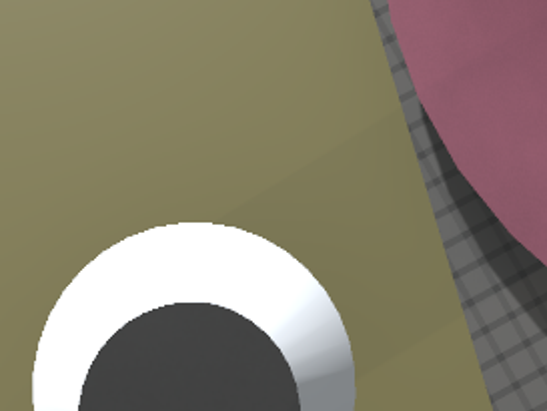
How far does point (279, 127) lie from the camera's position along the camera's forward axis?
0.826 feet

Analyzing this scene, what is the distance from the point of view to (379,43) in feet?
0.842

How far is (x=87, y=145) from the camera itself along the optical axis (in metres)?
0.247

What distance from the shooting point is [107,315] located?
0.140m

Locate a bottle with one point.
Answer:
(201, 365)

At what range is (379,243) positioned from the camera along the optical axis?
25.1 cm
